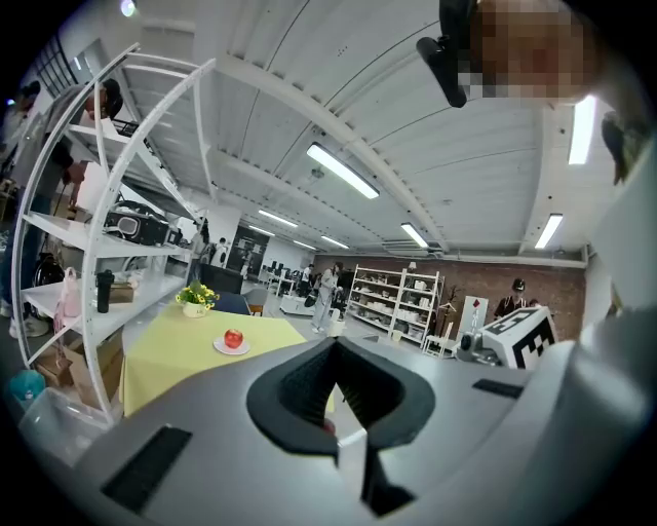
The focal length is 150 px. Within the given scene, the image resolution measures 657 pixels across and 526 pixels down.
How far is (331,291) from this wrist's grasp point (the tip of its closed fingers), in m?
3.10

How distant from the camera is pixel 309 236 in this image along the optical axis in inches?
214.66

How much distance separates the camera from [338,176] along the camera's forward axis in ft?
8.44

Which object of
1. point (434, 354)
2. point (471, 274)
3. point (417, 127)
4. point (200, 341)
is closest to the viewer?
point (200, 341)

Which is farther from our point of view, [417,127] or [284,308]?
[284,308]

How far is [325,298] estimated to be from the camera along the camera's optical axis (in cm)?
317.3

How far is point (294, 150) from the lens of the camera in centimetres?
214.7

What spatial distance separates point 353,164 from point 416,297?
387.3cm

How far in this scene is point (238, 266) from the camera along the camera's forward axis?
197.93 inches

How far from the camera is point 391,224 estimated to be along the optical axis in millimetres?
3743

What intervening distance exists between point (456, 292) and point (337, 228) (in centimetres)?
402.1

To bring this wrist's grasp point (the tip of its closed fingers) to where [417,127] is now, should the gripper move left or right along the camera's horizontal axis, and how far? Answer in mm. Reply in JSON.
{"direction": "right", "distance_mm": 947}

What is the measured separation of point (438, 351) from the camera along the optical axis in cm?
294.6

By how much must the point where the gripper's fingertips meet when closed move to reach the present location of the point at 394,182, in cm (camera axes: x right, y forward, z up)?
(93.1, 195.2, 123.8)

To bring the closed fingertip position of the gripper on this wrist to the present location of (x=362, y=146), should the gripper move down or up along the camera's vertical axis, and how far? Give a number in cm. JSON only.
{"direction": "up", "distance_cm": 148.9}

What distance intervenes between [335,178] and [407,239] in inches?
114.64

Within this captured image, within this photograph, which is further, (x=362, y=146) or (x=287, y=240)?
(x=287, y=240)

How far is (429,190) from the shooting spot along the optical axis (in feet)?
7.11

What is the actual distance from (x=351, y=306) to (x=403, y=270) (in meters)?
2.33

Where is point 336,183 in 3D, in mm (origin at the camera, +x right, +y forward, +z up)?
(91, 2796, 1516)

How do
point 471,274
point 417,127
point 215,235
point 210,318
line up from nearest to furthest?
point 210,318
point 417,127
point 471,274
point 215,235

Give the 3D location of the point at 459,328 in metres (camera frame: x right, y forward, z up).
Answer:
(2.917, 2.785, -1.515)

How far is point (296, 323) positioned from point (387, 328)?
2657mm

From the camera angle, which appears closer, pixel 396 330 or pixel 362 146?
pixel 362 146

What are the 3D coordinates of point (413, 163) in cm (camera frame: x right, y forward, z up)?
(113.2, 179.3, 136.2)

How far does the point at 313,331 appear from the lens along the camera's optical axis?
3142 mm

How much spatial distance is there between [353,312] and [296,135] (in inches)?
205.07
